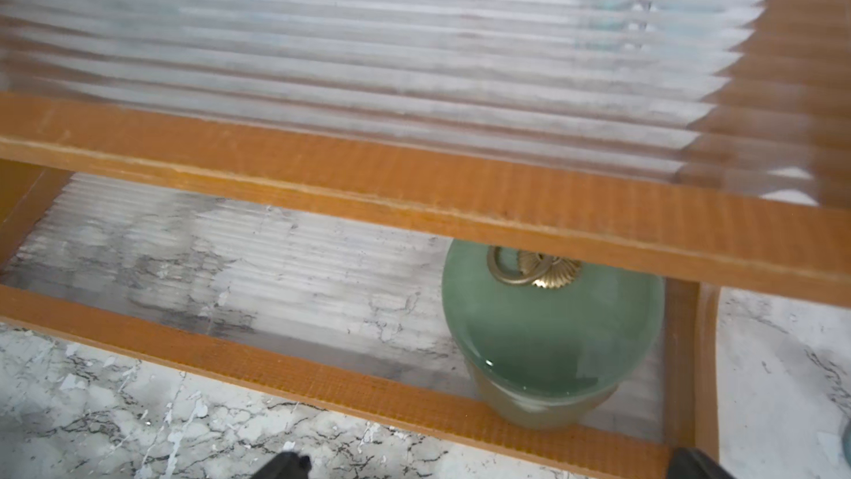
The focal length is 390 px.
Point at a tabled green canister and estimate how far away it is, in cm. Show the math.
Position in the image: (554, 324)
Edges: (448, 324), (641, 360)
Apparent size = sqrt((641 - 448)^2 + (360 - 324)^2) = 196 px
Real size ≈ 6.4 cm
Distance = focal length * real size / apparent size = 390 * 6.4 / 196 = 12.7 cm
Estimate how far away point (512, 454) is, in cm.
19.1
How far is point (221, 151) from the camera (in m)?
0.105
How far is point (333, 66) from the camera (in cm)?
12.3
